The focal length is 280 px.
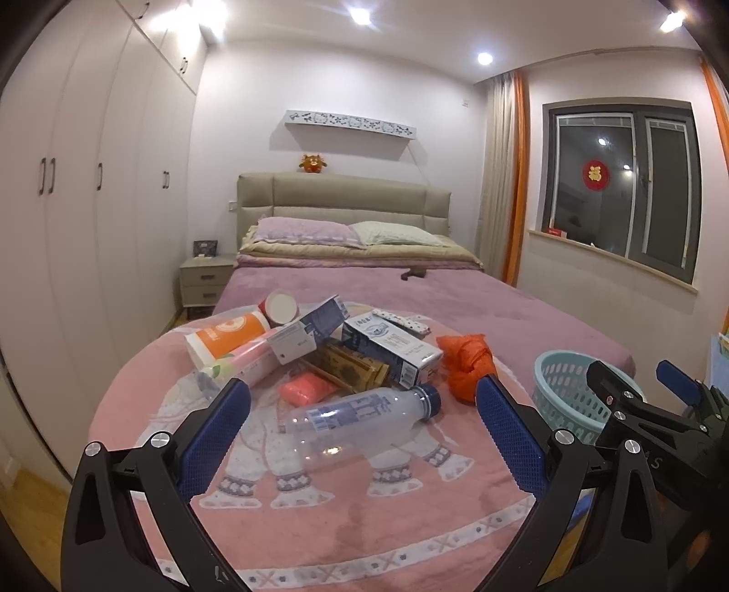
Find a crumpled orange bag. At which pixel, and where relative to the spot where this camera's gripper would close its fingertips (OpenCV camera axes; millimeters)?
(466, 364), offset (119, 39, 182)

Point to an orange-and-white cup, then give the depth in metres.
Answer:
(227, 339), 0.336 metres

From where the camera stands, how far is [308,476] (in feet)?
0.69

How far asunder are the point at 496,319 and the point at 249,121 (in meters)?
2.38

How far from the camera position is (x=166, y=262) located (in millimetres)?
1659

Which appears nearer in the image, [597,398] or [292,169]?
[597,398]

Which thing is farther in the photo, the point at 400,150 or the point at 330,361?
the point at 400,150

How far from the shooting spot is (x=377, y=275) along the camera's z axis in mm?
1589

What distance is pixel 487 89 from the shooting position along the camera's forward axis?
7.413 ft

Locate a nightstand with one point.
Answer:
(202, 284)

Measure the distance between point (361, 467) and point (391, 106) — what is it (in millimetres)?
2789

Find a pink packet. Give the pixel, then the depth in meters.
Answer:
(307, 391), 0.293 meters

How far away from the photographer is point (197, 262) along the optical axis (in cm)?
193.2

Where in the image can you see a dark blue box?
(307, 328)

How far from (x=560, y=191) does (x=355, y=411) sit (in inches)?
102.33

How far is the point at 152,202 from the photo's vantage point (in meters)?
1.31

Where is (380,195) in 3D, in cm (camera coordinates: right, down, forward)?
(12.3, -90.8, 227.6)

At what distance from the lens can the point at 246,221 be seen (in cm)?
199.6

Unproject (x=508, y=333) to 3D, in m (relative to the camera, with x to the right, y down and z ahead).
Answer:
(0.546, 0.120, 0.977)

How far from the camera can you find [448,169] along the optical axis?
254.1cm

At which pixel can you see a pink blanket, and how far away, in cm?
[346, 537], 15.6 cm

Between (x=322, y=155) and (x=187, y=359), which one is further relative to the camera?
(x=322, y=155)

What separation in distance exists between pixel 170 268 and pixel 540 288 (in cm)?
301.1
